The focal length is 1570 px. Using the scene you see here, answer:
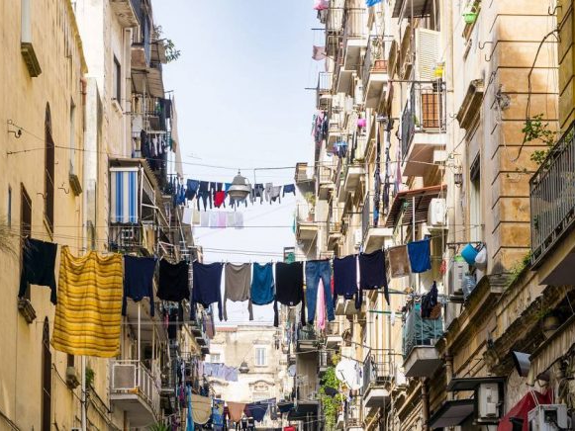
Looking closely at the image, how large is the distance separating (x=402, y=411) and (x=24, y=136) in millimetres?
13520

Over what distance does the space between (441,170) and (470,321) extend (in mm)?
4680

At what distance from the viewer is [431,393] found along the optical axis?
87.6 feet

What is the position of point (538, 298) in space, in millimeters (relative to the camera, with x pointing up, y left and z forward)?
(-866, -2635, 16433)

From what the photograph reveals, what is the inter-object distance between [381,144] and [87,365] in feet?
35.0

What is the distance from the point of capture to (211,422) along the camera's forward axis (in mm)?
78319

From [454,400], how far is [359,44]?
22.1 meters

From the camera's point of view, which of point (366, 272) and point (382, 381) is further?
point (382, 381)

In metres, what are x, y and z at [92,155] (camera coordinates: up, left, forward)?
(1.16, 3.78, 30.43)

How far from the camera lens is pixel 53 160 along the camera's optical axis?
77.6ft

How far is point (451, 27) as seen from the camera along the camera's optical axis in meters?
24.2

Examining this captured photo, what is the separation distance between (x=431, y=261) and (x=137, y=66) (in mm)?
16016

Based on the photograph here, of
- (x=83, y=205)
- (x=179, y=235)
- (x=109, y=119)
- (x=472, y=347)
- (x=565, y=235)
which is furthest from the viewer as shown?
(x=179, y=235)

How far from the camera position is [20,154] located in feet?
64.6

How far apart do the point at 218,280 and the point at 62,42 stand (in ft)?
14.6

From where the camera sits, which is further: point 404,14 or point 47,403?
point 404,14

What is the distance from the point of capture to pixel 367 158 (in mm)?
41059

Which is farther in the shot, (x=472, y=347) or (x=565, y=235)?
(x=472, y=347)

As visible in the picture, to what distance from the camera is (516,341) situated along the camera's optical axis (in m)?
18.0

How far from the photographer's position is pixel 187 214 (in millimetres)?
47974

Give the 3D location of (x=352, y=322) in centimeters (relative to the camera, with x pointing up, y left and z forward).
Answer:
(-315, -192, 4606)

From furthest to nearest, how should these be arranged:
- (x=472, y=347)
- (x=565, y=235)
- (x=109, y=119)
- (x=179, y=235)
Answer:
(x=179, y=235) > (x=109, y=119) > (x=472, y=347) > (x=565, y=235)

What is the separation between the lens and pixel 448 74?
24.5 meters
